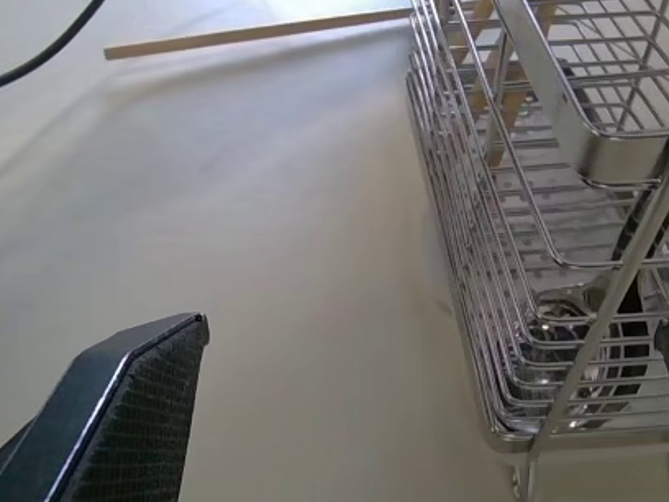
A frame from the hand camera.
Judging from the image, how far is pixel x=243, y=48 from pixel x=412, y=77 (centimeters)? My estimate is 11.1 centimeters.
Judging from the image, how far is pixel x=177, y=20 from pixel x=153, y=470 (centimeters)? My estimate is 39.5 centimeters.
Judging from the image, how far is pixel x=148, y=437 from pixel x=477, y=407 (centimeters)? My estimate is 17.4 centimeters.
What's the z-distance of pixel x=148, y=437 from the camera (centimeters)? 7.5 centimeters, roughly.
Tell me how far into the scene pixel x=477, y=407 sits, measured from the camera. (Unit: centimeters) Looks like 22.8 centimeters.
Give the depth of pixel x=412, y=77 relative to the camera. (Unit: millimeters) About 351 millimeters.
